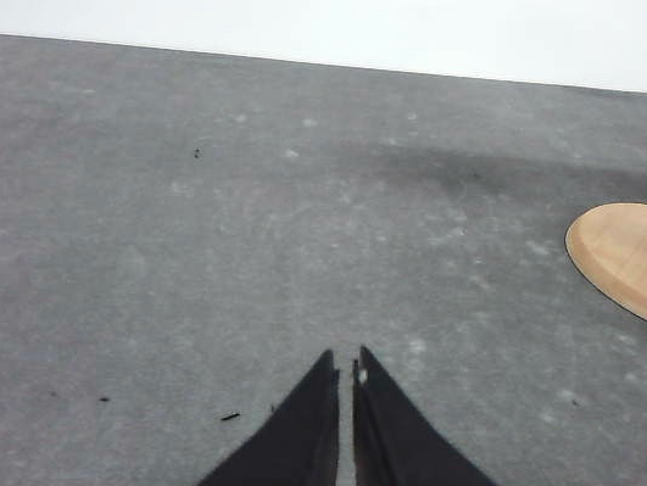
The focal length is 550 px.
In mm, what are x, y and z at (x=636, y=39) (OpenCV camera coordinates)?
(407, -265, 704)

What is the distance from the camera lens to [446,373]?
11.02 inches

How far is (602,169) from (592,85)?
285mm

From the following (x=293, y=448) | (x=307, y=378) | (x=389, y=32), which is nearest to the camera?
(x=293, y=448)

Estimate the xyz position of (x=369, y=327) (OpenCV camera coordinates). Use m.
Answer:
(0.025, 0.046, 0.303)

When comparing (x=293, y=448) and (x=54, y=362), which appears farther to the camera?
(x=54, y=362)

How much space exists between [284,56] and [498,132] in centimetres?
29.0

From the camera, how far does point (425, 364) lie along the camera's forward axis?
28.4 cm

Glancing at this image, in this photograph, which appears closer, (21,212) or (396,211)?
(21,212)

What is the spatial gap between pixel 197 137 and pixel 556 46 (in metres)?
0.492

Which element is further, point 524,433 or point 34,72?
point 34,72

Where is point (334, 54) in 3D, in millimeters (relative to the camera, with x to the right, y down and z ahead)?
(14, -239, 697)

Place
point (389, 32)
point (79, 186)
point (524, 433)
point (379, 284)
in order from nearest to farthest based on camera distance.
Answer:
point (524, 433), point (379, 284), point (79, 186), point (389, 32)

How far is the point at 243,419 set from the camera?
246mm

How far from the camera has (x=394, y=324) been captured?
307 millimetres

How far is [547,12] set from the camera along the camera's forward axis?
0.681 meters

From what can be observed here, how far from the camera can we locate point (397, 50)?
27.46 inches

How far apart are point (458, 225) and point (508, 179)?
10.4 cm

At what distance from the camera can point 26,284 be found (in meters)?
0.308

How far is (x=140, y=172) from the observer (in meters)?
0.423

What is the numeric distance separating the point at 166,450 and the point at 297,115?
0.384m

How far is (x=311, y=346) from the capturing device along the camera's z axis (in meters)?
0.287

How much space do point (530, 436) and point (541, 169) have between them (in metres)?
0.310
